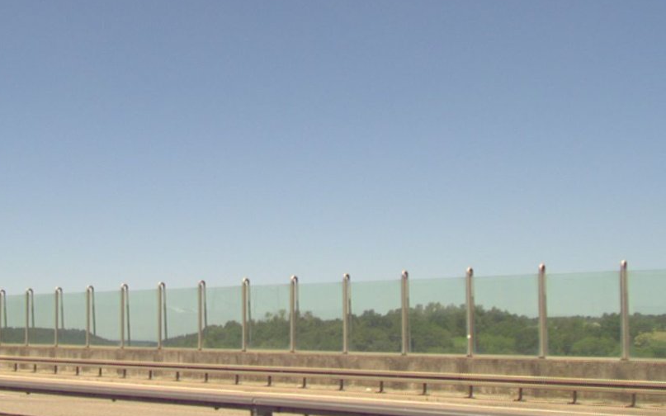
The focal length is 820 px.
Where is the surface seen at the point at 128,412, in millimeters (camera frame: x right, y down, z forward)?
(-4361, 4252, 17026)

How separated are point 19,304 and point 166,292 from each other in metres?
8.53

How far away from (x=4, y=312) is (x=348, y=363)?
18.2 metres

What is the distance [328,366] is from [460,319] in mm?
4449

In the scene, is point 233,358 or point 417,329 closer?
point 417,329

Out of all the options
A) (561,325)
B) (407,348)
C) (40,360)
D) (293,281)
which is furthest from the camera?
(40,360)

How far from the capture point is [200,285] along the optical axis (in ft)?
97.5

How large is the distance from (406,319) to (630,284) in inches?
240

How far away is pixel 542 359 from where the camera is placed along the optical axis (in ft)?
77.2

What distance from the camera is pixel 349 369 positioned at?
26168mm

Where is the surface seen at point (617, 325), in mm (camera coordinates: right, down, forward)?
(7112, 2994, 22736)

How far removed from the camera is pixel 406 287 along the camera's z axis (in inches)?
1017

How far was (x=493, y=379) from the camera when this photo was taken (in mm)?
22845

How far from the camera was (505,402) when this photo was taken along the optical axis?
75.1 ft

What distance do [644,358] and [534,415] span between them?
4400mm

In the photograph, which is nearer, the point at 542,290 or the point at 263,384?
the point at 542,290

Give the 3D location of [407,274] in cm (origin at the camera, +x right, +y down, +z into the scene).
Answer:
(219, 199, 2599)

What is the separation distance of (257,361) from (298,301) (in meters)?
2.43

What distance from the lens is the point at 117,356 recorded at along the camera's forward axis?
31.3 metres

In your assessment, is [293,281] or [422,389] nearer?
[422,389]

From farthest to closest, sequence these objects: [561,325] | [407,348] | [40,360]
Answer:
[40,360] → [407,348] → [561,325]

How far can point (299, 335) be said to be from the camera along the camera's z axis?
27.8 meters

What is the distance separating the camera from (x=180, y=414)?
55.2 feet
